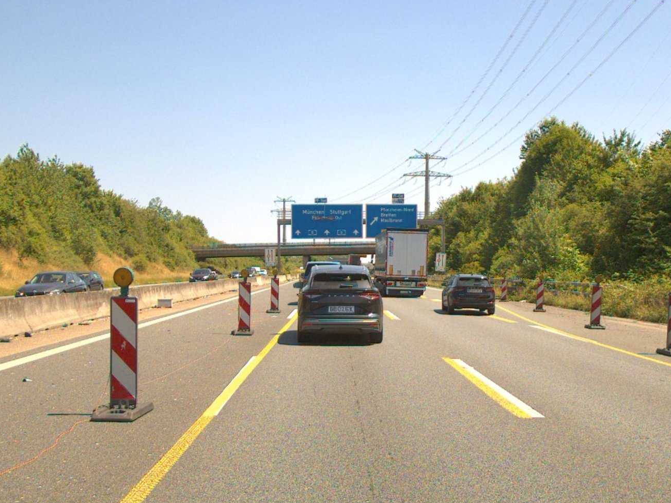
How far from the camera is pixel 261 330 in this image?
20.5m

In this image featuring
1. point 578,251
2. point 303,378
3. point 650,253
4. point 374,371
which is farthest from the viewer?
point 578,251

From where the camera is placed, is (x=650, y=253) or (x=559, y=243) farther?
(x=559, y=243)

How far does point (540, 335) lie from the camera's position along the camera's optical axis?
20.8 m

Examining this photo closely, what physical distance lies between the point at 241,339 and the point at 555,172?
62.5 meters

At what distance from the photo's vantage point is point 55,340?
57.7 feet

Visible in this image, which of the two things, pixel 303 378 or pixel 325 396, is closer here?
pixel 325 396

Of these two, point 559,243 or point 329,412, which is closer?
point 329,412

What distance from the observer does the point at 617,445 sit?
288 inches

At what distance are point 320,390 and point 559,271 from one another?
37.7 m

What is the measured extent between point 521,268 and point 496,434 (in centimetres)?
4378

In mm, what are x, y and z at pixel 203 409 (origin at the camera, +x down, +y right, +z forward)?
(1648, -1442, 9146)

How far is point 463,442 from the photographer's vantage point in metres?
7.43

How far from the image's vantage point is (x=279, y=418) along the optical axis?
8.72 metres

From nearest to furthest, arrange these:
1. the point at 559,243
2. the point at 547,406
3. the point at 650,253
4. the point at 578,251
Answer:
the point at 547,406 → the point at 650,253 → the point at 578,251 → the point at 559,243

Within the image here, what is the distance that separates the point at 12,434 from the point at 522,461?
4.59 metres

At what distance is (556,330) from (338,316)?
8.49m

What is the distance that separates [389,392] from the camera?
34.2 feet

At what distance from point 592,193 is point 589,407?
51.7 m

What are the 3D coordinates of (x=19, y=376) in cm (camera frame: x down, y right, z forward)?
(167, -441, 1184)

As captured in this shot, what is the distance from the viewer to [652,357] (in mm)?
15630

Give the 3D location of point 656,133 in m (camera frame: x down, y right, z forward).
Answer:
(-6.70, 19.13, 49.05)

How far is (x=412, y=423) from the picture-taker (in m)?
8.33
